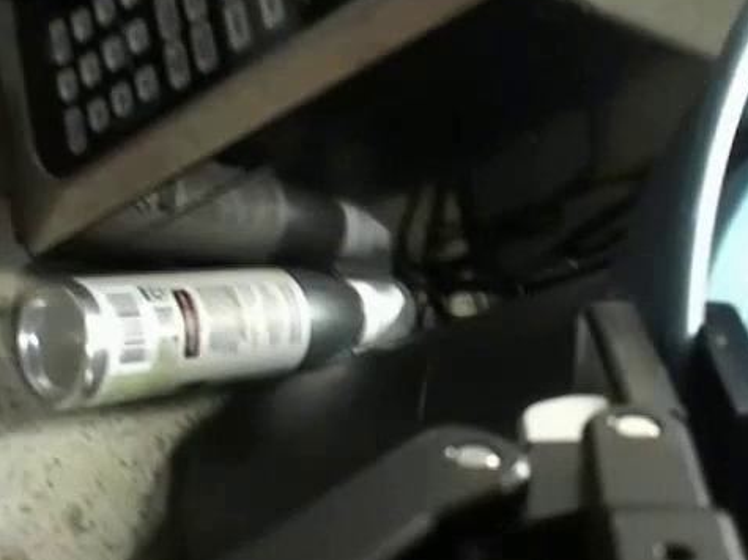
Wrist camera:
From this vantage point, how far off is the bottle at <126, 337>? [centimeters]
Looks like 46.4 centimeters.
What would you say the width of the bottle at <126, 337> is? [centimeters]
Maybe 4.9 centimeters.
